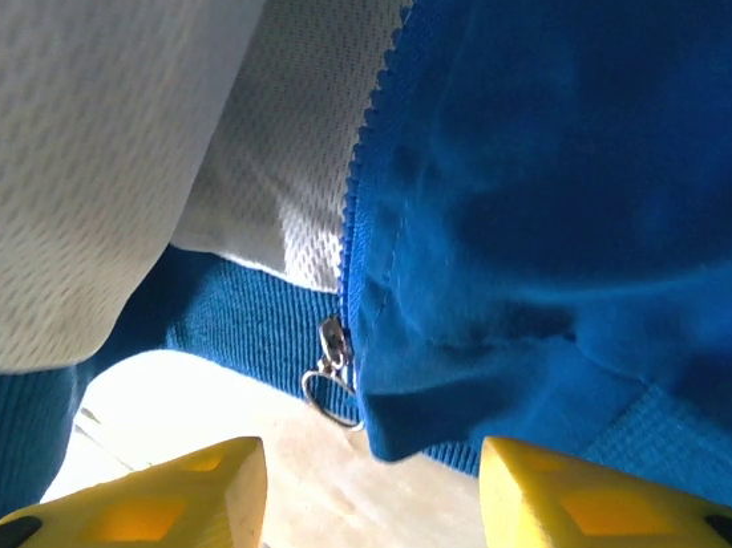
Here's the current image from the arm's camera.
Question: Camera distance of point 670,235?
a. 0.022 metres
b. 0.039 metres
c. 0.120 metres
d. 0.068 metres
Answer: d

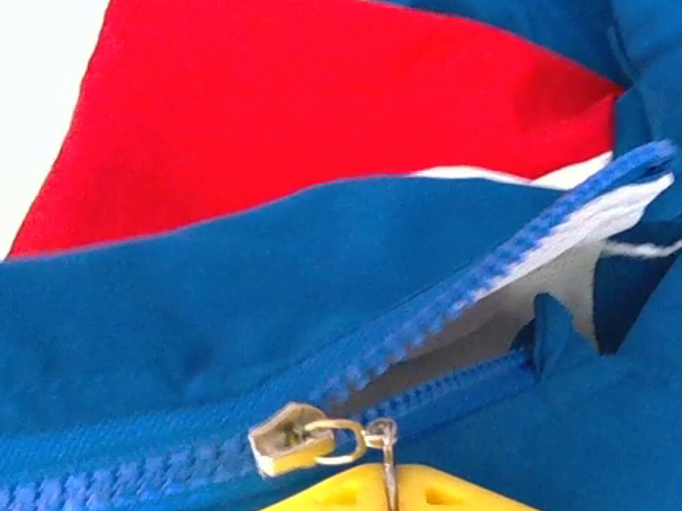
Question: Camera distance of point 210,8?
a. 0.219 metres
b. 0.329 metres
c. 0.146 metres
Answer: a

